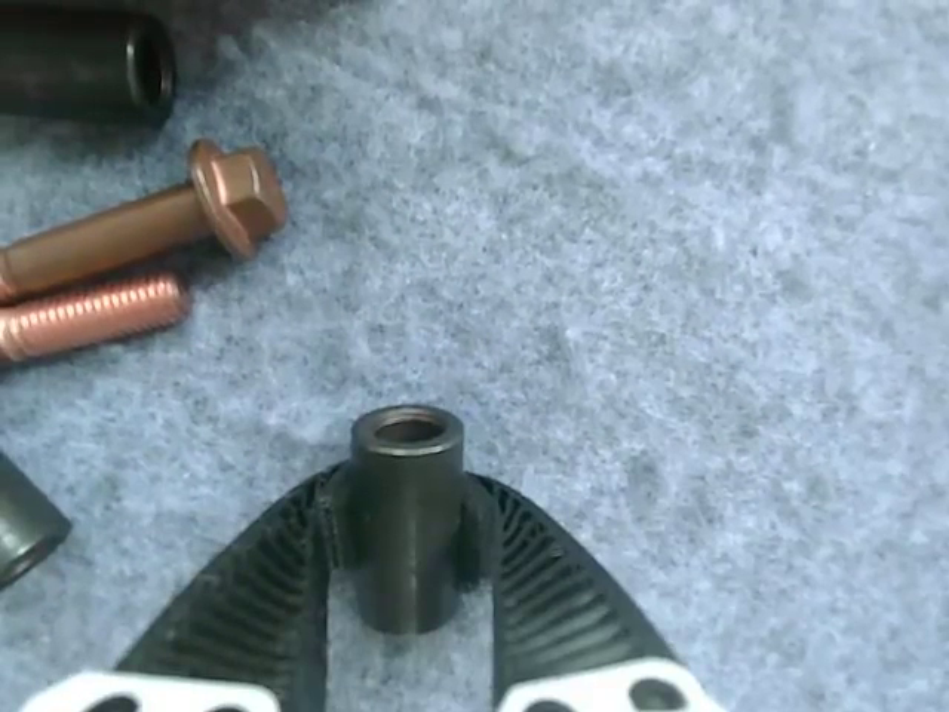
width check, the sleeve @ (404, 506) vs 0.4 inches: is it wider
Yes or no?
Yes.
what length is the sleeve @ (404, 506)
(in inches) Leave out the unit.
1.5
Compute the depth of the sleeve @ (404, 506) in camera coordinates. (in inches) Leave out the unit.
4.1
